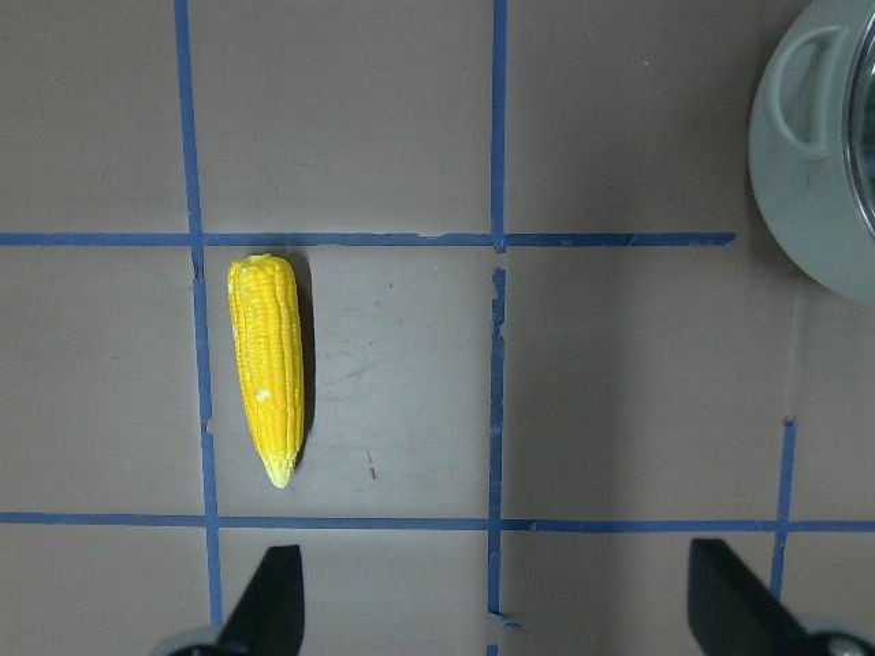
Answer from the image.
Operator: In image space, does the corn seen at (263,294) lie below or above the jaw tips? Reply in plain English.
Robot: In the picture, the corn seen at (263,294) is above the jaw tips.
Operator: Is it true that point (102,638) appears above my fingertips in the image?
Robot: No.
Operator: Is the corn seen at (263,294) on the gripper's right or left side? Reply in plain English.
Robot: Going by the photo, left.
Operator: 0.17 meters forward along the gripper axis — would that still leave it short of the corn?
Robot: Yes.
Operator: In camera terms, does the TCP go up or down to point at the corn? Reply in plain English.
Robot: Needs to go up.
